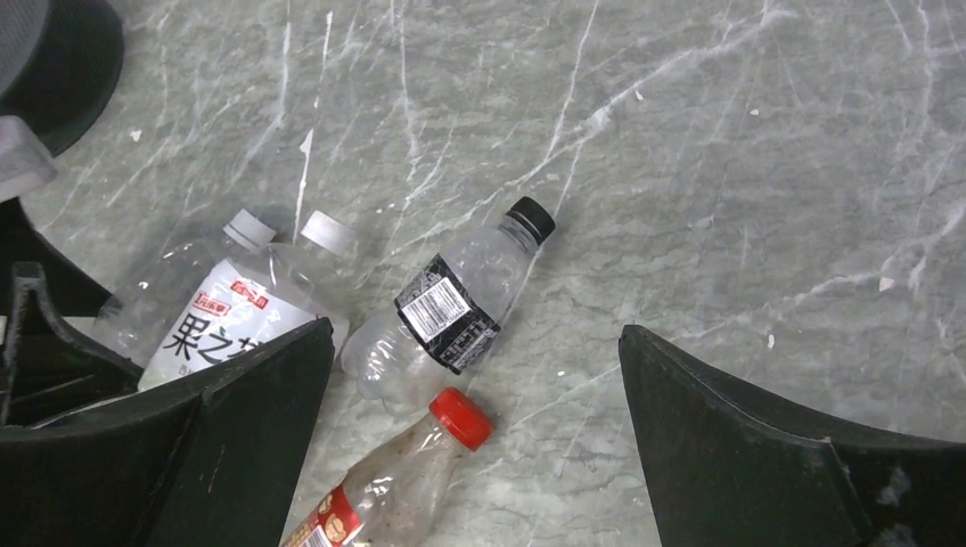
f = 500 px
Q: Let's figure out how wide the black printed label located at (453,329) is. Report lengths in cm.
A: roughly 3.9 centimetres
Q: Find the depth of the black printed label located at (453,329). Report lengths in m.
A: 0.290 metres.
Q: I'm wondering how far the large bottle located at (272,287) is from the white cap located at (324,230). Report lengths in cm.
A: It's about 4.8 centimetres.
